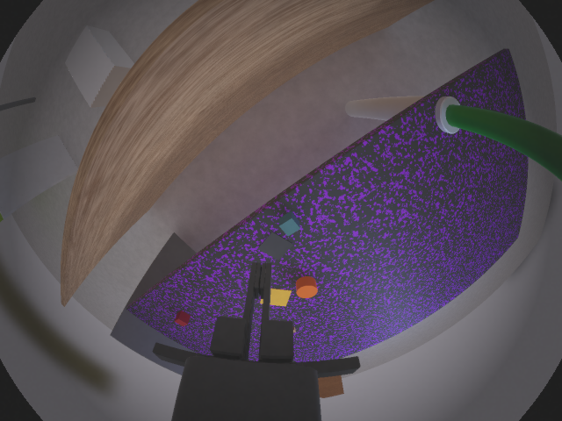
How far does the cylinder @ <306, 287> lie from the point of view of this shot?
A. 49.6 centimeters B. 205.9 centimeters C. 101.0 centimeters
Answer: A. 49.6 centimeters
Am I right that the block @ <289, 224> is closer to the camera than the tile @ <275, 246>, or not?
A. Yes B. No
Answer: A. Yes
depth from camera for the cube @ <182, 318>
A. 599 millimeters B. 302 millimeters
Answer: A. 599 millimeters
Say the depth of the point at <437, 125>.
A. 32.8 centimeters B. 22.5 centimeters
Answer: A. 32.8 centimeters
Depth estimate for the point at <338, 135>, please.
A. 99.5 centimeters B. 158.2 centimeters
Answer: A. 99.5 centimeters
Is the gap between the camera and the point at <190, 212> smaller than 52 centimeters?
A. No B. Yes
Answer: A. No
